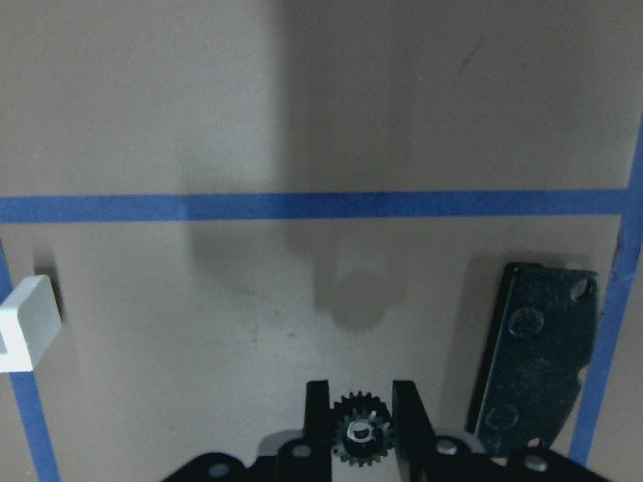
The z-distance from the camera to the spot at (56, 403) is 19.5 centimetres.
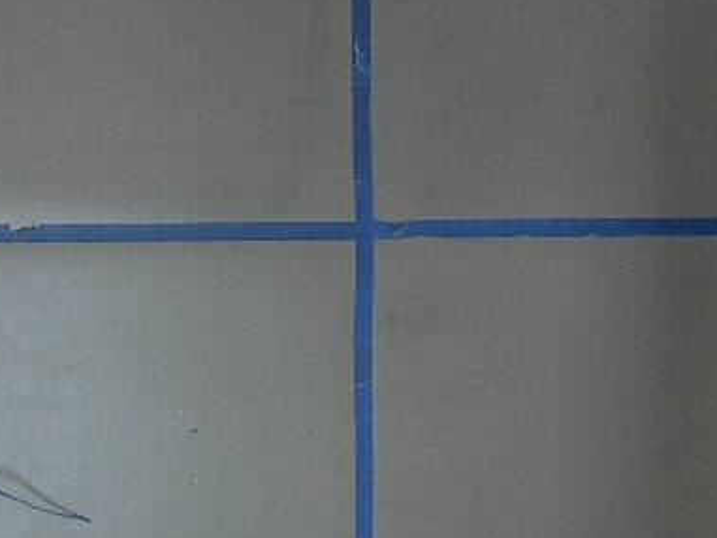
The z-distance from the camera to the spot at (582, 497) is 48.9 centimetres.
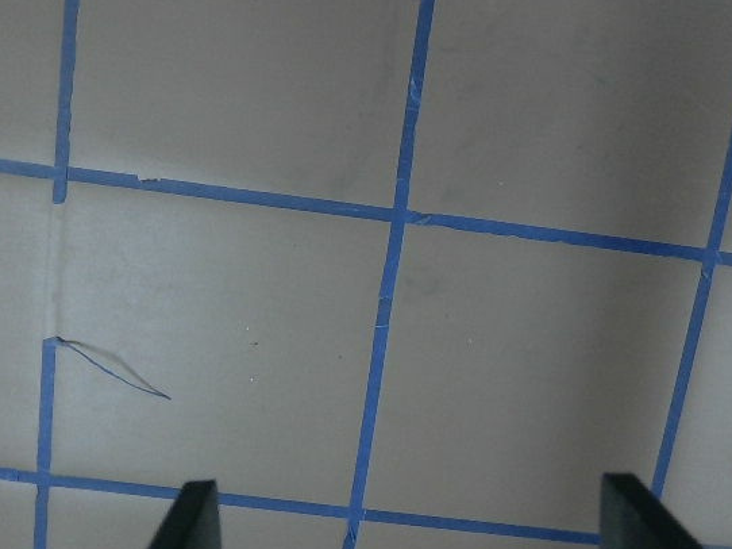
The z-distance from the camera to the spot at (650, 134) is 45.8 centimetres.
